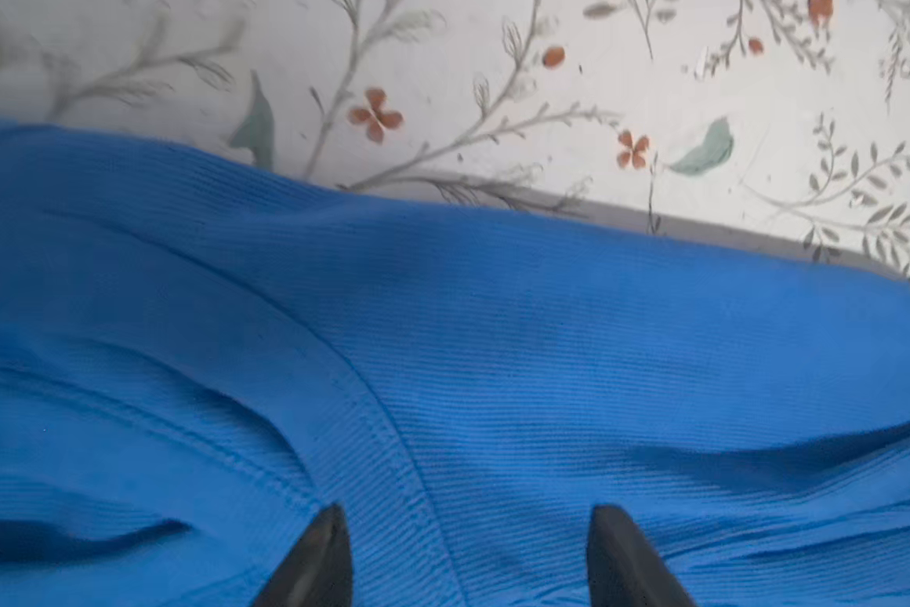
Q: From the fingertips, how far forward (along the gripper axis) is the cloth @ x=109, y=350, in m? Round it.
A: 0.04m
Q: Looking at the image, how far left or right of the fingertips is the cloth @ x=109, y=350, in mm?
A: 88mm left
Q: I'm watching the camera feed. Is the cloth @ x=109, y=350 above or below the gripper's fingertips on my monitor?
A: above
